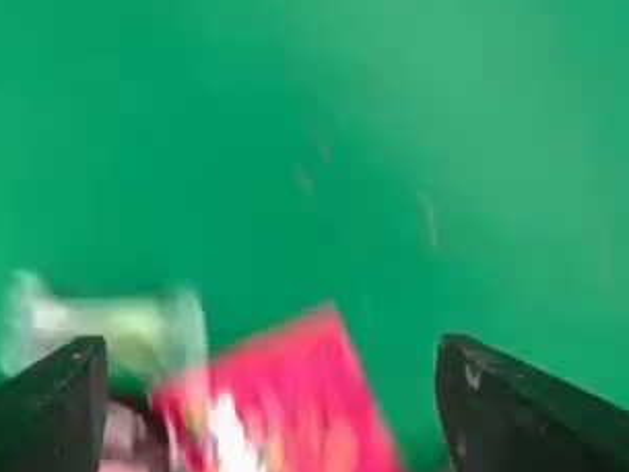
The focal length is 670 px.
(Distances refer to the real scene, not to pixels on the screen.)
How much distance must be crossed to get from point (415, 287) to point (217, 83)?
0.323ft

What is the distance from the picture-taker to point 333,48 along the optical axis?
0.752ft

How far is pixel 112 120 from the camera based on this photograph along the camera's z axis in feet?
0.763

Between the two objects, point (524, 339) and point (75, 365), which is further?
point (524, 339)

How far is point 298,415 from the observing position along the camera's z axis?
24.0 cm

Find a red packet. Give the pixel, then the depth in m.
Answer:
(281, 440), 0.239 m

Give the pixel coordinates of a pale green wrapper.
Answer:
(100, 324)

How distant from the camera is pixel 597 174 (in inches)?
9.20

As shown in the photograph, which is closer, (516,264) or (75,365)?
(75,365)

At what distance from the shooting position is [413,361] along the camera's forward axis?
242 mm

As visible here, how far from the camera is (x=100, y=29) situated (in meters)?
0.229

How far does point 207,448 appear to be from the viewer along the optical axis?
23.8cm

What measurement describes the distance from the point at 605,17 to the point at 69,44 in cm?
17.8

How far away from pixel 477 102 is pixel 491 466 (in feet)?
0.524

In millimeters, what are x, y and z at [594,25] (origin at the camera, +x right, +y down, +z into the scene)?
(87, -67, 228)

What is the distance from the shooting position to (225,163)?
0.234 meters

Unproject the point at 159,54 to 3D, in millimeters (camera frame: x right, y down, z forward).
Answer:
(-55, -64, 230)

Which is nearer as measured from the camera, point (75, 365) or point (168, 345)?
point (75, 365)

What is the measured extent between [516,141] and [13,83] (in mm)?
177
